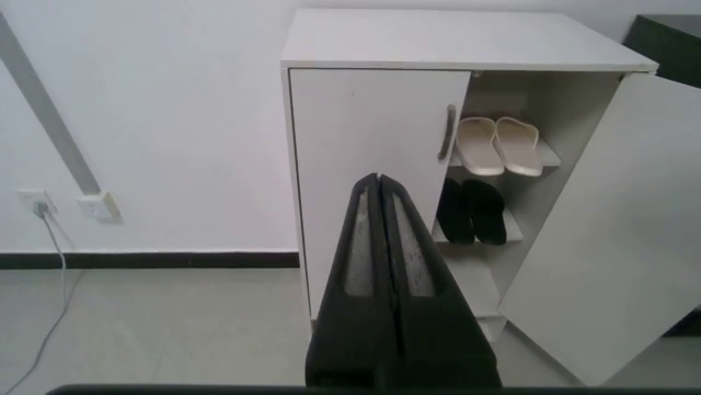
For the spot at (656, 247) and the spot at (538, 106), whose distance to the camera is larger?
the spot at (538, 106)
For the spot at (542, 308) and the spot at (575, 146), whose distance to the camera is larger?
the spot at (542, 308)
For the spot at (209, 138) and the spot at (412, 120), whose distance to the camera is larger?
the spot at (209, 138)
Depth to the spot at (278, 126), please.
81 cm
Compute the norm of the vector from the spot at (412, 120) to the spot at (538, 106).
39 cm
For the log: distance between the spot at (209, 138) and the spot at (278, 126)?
17 cm
